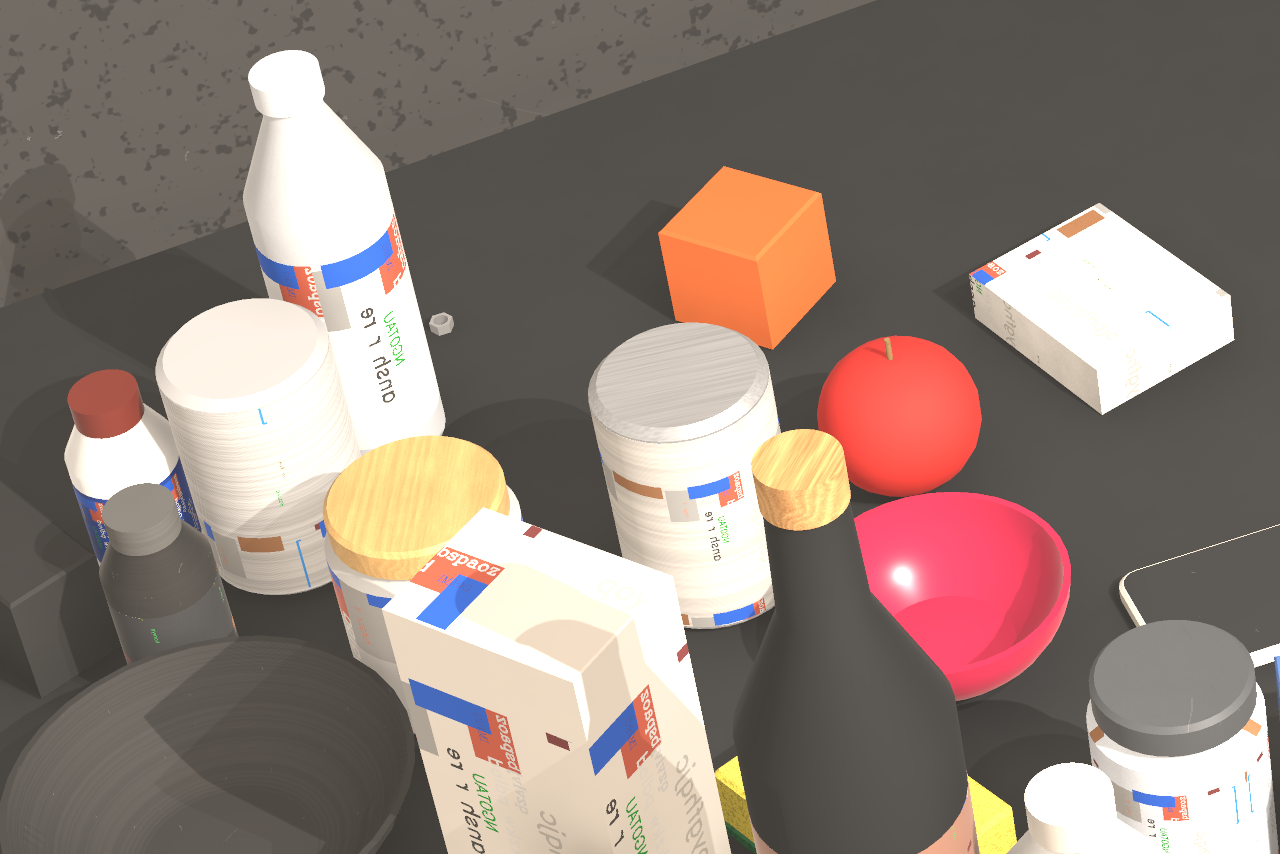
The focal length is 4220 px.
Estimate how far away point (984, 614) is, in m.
1.718
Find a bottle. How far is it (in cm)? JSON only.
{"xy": [159, 575], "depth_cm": 170.9}
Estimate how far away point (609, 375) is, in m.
1.706
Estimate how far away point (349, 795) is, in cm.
168.8
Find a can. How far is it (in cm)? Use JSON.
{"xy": [689, 463], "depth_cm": 168.1}
